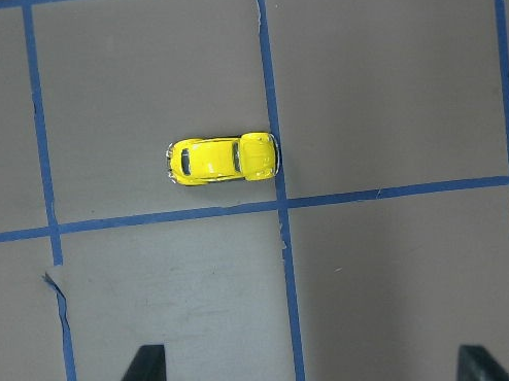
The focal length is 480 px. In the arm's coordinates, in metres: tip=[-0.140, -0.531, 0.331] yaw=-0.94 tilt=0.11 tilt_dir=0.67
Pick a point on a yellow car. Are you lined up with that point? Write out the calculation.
Yellow car: pixel (198, 162)
Where the gripper would land: (287, 238)
Gap right in the image ~ -0.085 m
Gap up in the image ~ 0.081 m
Image right, in the arm's axes = (cos(yaw), sin(yaw)) = (cos(-0.94), sin(-0.94)) = (0.590, -0.808)
Image up, in the arm's axes = (-sin(yaw), cos(yaw)) = (0.808, 0.590)
Move = gap right * image right + gap up * image up = -0.085 * (0.590, -0.808) + 0.081 * (0.808, 0.590) = (0.015, 0.116) m
New position = tip + move = (-0.140, -0.531) + (0.015, 0.116) = (-0.125, -0.415) m
Length of the move = sqrt(0.015**2 + 0.116**2) = 0.117 m
Lined up (within 0.02 m)? 0.117 >= 0.02, so no
